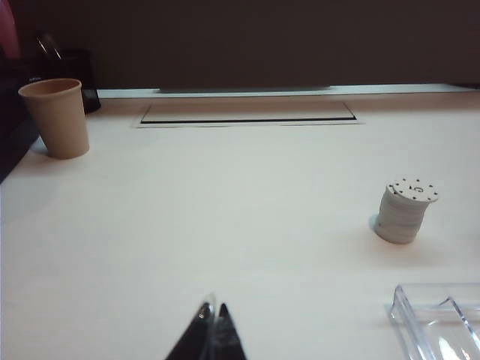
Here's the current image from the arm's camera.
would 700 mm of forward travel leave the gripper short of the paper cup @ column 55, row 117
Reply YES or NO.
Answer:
NO
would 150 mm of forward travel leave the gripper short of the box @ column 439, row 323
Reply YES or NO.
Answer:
NO
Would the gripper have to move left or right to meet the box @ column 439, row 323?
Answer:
I'd say right.
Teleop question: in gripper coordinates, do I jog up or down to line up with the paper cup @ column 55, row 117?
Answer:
Shift down.
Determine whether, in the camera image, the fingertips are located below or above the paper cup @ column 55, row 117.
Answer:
The fingertips appear below the paper cup @ column 55, row 117 in the camera image.
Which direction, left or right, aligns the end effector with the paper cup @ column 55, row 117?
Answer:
For the paper cup @ column 55, row 117, it's left.
